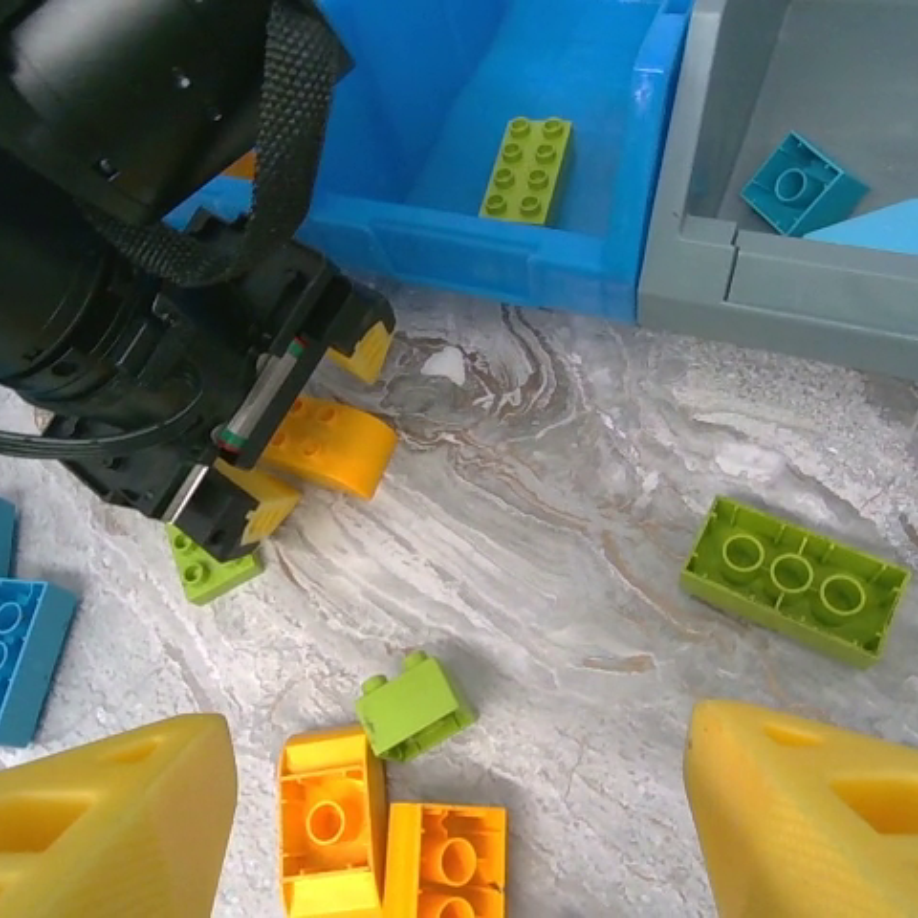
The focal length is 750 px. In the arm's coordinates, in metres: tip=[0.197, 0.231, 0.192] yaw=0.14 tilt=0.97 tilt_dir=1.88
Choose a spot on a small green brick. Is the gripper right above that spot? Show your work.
Small green brick: pixel (419, 704)
Where the gripper would land: (588, 821)
Offset right in the picture ≈ -0.048 m
Offset up in the picture ≈ 0.034 m
Picture right, in the arm's axes = (cos(yaw), sin(yaw)) = (cos(0.14), sin(0.14)) = (0.990, 0.140)
Picture up, in the arm's axes = (-sin(yaw), cos(yaw)) = (-0.140, 0.990)
Move = offset right × picture right + offset up × picture up = -0.048 × (0.990, 0.140) + 0.034 × (-0.140, 0.990) = (-0.052, 0.027) m
Goal = tip + move = (0.197, 0.231) + (-0.052, 0.027) = (0.145, 0.258) m
Length of the move = √((-0.052)² + 0.027²) = 0.059 m
Lined up (within 0.02 m)? 0.059 ≥ 0.02, so no
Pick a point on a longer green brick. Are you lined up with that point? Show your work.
Longer green brick: pixel (792, 576)
Where the gripper would land: (588, 821)
Offset right in the picture ≈ 0.077 m
Offset up in the picture ≈ 0.071 m
Picture right, in the arm's axes = (cos(yaw), sin(yaw)) = (cos(0.14), sin(0.14)) = (0.990, 0.140)
Picture up, in the arm's axes = (-sin(yaw), cos(yaw)) = (-0.140, 0.990)
Move = offset right × picture right + offset up × picture up = 0.077 × (0.990, 0.140) + 0.071 × (-0.140, 0.990) = (0.066, 0.081) m
Goal = tip + move = (0.197, 0.231) + (0.066, 0.081) = (0.263, 0.312) m
Length of the move = √(0.066² + 0.081²) = 0.104 m
Lined up (within 0.02 m)? 0.104 ≥ 0.02, so no
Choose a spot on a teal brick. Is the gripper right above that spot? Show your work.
Teal brick: pixel (804, 180)
Where the gripper would land: (588, 821)
Offset right in the picture ≈ 0.114 m
Offset up in the picture ≈ 0.231 m
Picture right, in the arm's axes = (cos(yaw), sin(yaw)) = (cos(0.14), sin(0.14)) = (0.990, 0.140)
Picture up, in the arm's axes = (-sin(yaw), cos(yaw)) = (-0.140, 0.990)
Move = offset right × picture right + offset up × picture up = 0.114 × (0.990, 0.140) + 0.231 × (-0.140, 0.990) = (0.081, 0.245) m
Goal = tip + move = (0.197, 0.231) + (0.081, 0.245) = (0.278, 0.476) m
Length of the move = √(0.081² + 0.245²) = 0.258 m
Lined up (within 0.02 m)? 0.258 ≥ 0.02, so no
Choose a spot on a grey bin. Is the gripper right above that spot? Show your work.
Grey bin: pixel (832, 287)
Where the gripper would land: (588, 821)
Offset right in the picture ≈ 0.103 m
Offset up in the picture ≈ 0.156 m
Picture right, in the arm's axes = (cos(yaw), sin(yaw)) = (cos(0.14), sin(0.14)) = (0.990, 0.140)
Picture up, in the arm's axes = (-sin(yaw), cos(yaw)) = (-0.140, 0.990)
Move = offset right × picture right + offset up × picture up = 0.103 × (0.990, 0.140) + 0.156 × (-0.140, 0.990) = (0.080, 0.169) m
Goal = tip + move = (0.197, 0.231) + (0.080, 0.169) = (0.277, 0.400) m
Length of the move = √(0.080² + 0.169²) = 0.187 m
Lined up (within 0.02 m)? 0.187 ≥ 0.02, so no
